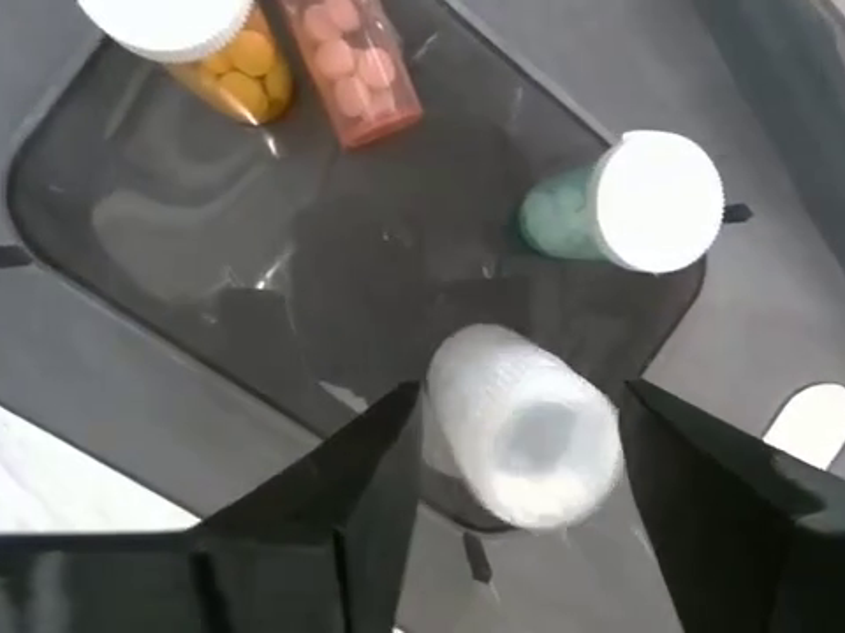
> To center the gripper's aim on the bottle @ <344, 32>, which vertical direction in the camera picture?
Go up to aim at the bottle @ <344, 32>.
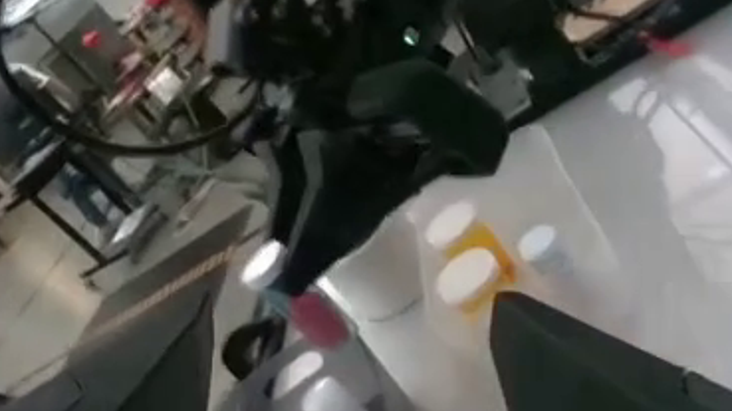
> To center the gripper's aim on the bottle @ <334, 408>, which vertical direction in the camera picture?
Go down to aim at the bottle @ <334, 408>.
